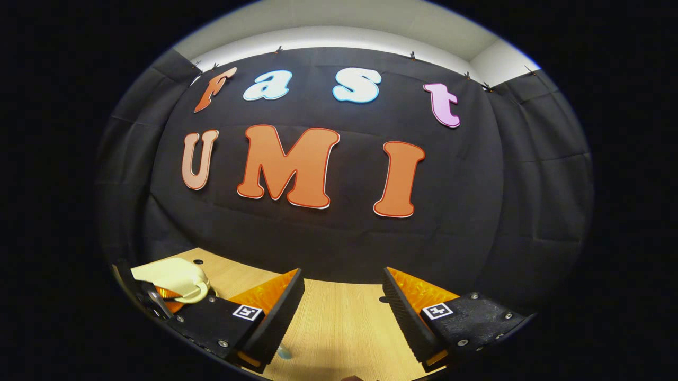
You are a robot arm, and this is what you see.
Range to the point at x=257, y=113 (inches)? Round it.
20 inches

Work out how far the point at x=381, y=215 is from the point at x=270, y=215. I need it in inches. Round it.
15 inches

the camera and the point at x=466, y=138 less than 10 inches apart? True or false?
false

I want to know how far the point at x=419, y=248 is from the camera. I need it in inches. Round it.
23 inches

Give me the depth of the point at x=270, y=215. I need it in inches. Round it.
23 inches

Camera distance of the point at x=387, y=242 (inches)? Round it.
23 inches

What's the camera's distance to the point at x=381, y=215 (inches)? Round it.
22 inches

